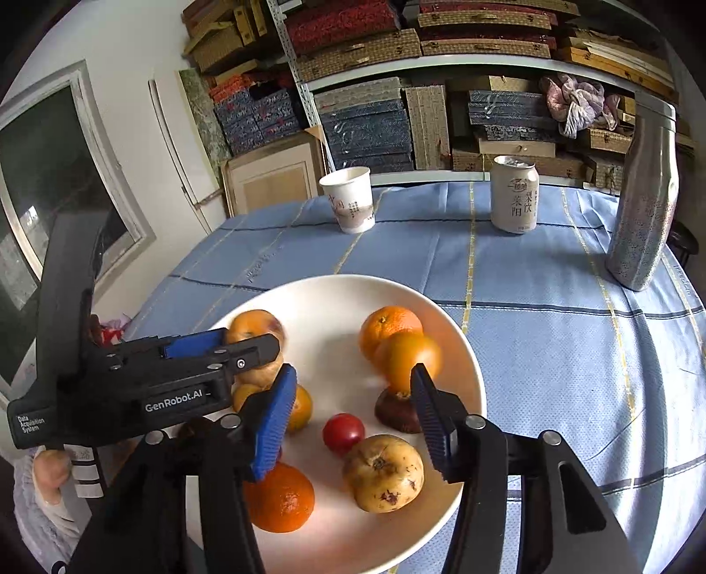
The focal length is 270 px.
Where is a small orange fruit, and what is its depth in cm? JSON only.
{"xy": [400, 351], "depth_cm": 14.9}
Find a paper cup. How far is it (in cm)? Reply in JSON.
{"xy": [349, 192], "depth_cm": 33.8}
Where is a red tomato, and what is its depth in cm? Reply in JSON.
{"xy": [344, 429], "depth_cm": 14.8}
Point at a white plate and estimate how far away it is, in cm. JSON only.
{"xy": [322, 313], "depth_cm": 25.6}
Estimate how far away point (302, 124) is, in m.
1.120
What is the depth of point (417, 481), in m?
0.110
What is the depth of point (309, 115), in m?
1.033
